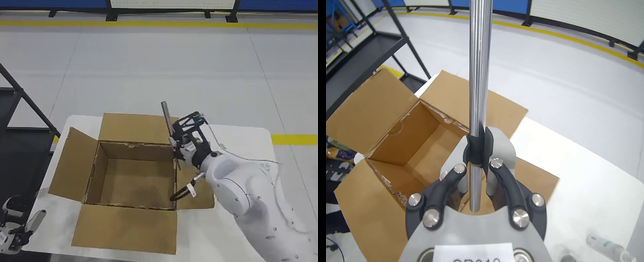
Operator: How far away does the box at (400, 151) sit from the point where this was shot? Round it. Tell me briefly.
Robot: 41 cm from the camera.
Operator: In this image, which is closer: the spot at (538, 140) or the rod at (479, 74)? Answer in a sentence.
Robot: The closer one is the rod at (479, 74).
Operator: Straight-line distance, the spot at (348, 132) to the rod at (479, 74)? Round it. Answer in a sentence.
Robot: It comes to 39 cm.
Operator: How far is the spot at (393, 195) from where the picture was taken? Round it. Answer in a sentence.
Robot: It's about 27 cm away.
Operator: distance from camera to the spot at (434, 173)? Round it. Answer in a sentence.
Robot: The spot at (434, 173) sits about 43 cm away.
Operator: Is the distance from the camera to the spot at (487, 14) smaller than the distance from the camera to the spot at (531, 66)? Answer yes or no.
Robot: yes
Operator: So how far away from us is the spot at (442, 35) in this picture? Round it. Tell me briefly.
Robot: Around 193 cm.
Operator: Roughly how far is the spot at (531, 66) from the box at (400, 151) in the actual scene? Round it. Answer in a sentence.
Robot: I'd say 160 cm.
